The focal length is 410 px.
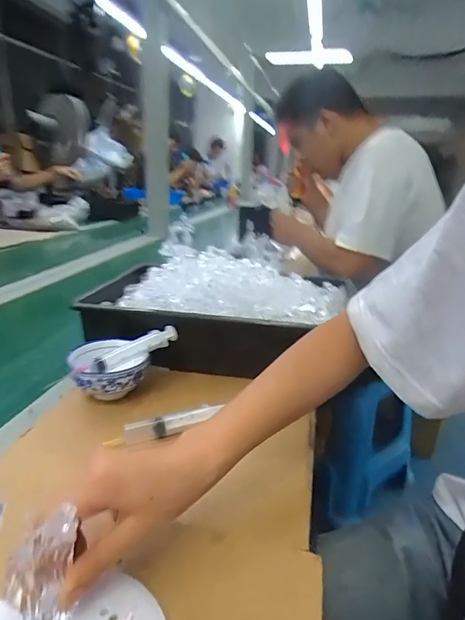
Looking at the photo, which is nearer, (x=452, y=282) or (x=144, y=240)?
(x=452, y=282)

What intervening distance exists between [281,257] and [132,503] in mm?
1052

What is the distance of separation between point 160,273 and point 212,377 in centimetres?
18.8

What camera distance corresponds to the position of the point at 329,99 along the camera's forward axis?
1175 mm

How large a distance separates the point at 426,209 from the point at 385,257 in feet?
0.461

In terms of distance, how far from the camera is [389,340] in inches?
13.43

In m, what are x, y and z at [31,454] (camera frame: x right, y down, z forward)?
(-0.194, 0.140, 0.393)

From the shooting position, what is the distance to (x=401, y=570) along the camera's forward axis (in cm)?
38.8

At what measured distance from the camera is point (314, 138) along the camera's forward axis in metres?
1.123

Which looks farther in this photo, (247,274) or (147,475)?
(247,274)

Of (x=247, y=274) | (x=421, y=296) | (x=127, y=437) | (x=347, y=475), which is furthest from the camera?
(x=347, y=475)

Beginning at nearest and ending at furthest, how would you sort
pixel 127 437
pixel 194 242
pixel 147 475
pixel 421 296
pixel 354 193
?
pixel 147 475, pixel 421 296, pixel 127 437, pixel 354 193, pixel 194 242

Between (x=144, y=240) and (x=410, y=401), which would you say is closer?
(x=410, y=401)

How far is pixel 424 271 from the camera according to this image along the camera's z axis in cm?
32.3

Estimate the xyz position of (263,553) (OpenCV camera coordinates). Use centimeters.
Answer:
(2.3, 18.5, 30.9)

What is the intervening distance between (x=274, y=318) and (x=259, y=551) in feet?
0.925

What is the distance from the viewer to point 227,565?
299 mm

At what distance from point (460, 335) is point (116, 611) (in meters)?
0.305

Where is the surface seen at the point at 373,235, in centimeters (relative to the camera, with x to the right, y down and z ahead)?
(31.3, -16.4, 90.0)

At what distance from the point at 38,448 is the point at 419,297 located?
0.378 meters

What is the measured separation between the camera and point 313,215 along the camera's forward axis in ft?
4.240

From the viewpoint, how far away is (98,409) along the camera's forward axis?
1.552 ft

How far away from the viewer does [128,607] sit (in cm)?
26.3
